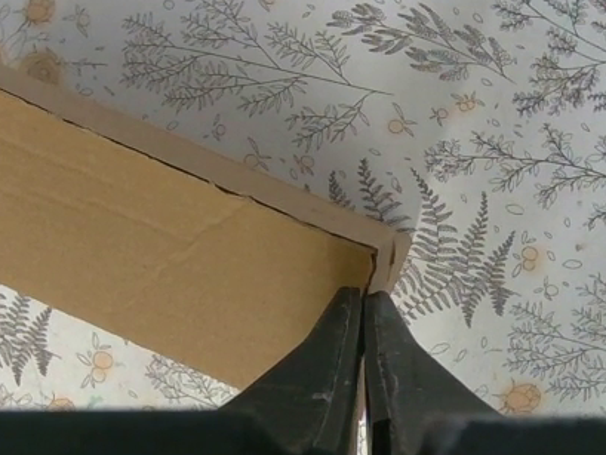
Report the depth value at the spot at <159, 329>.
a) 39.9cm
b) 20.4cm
b) 20.4cm

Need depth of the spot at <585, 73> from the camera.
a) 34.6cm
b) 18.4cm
a) 34.6cm

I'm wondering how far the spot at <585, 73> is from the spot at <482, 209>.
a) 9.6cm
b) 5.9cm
a) 9.6cm

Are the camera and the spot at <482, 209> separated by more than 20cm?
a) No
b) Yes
b) Yes

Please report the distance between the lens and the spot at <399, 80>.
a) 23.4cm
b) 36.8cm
b) 36.8cm

